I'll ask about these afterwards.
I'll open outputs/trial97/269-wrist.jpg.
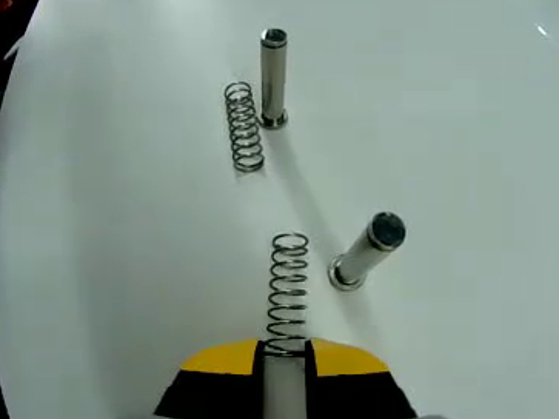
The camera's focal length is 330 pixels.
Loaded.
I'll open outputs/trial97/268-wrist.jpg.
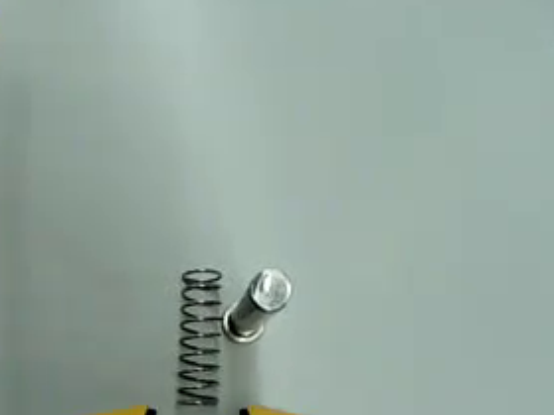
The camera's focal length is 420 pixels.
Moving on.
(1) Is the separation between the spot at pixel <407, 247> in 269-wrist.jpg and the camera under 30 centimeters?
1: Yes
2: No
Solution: 1
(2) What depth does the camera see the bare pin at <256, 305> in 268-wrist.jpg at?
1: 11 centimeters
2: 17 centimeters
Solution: 1
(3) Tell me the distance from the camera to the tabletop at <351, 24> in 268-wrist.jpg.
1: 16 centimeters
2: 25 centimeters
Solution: 2
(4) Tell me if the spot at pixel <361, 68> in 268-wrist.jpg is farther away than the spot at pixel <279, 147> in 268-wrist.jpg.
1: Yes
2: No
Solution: 1
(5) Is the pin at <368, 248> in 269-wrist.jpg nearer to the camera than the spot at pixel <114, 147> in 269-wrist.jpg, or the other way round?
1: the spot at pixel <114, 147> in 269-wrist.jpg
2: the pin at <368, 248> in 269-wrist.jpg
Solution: 2
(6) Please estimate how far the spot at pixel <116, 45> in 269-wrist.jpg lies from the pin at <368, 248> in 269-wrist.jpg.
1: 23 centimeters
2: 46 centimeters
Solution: 1
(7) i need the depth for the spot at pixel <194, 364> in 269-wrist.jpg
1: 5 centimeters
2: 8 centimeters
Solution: 2
